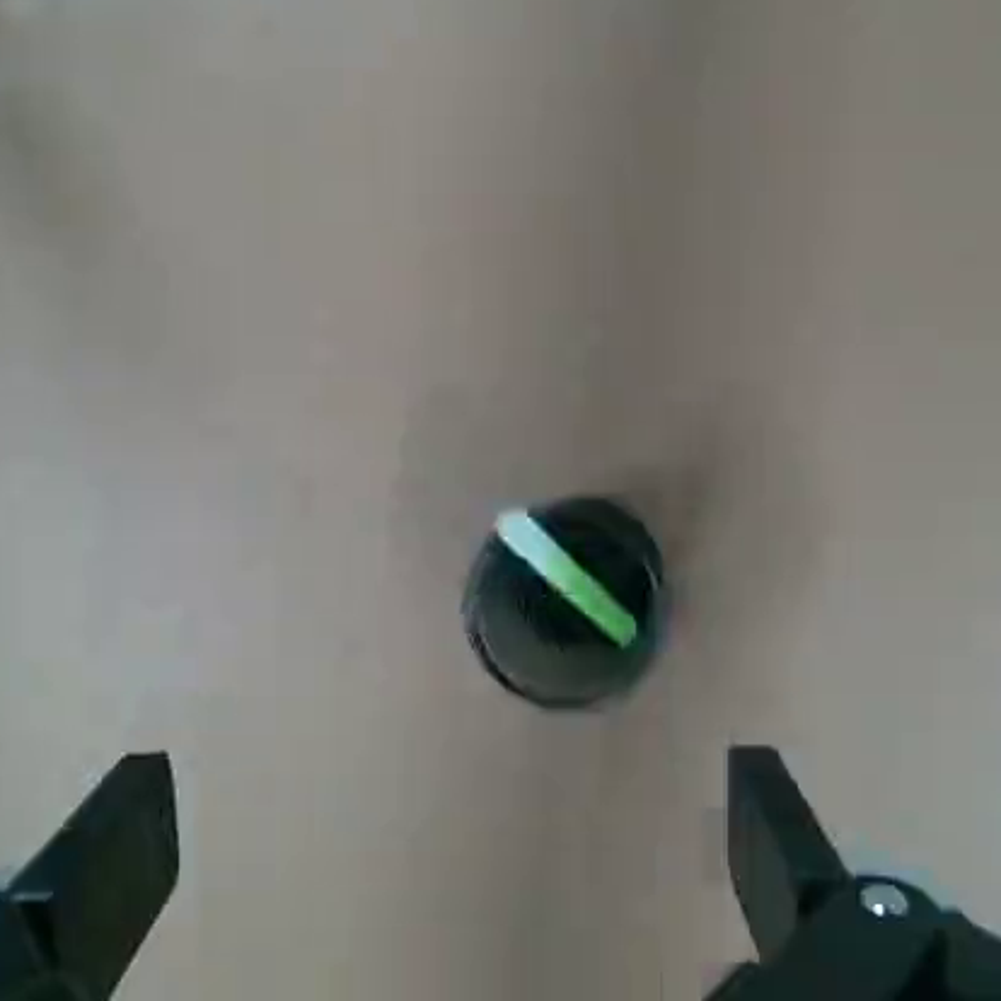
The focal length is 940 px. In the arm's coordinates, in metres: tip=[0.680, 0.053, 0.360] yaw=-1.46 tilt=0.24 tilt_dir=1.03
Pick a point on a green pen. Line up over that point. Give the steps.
Green pen: at (569, 576)
Spot straight below the gripper: (617, 549)
Gap right in the picture ≈ -0.018 m
Gap up in the picture ≈ -0.008 m
Picture right, in the arm's axes = (cos(yaw), sin(yaw)) = (cos(-1.46), sin(-1.46)) = (0.111, -0.994)
Picture up, in the arm's axes = (-sin(yaw), cos(yaw)) = (0.994, 0.111)
Move = gap right × picture right + gap up × picture up = -0.018 × (0.111, -0.994) + (-0.008) × (0.994, 0.111) = (-0.010, 0.017) m
Target = tip + move = (0.680, 0.053) + (-0.010, 0.017) = (0.670, 0.070) m
Length of the move = √((-0.010)² + 0.017²) = 0.01972 m
Lined up already (within 0.02 m)? 0.01972 < 0.02, so yes
